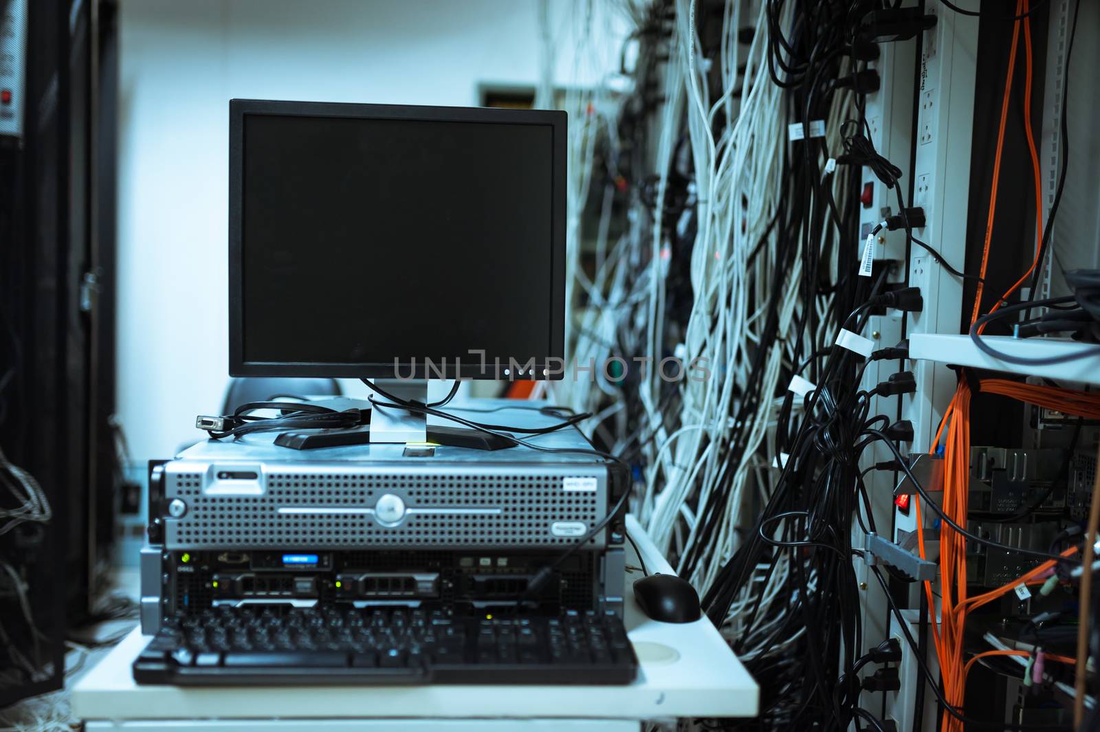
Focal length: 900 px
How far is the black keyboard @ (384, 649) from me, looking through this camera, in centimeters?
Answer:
Depth: 79.2 centimeters.
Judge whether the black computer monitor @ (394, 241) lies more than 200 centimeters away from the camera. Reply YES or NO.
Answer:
NO
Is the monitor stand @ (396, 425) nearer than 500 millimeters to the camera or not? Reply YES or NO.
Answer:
NO
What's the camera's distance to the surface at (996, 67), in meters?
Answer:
The camera is 1.091 meters from the surface at (996, 67).
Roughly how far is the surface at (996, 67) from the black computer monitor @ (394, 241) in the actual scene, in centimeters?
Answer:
Around 75.3 centimeters.
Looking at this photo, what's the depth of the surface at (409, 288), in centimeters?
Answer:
Around 97.3 centimeters.
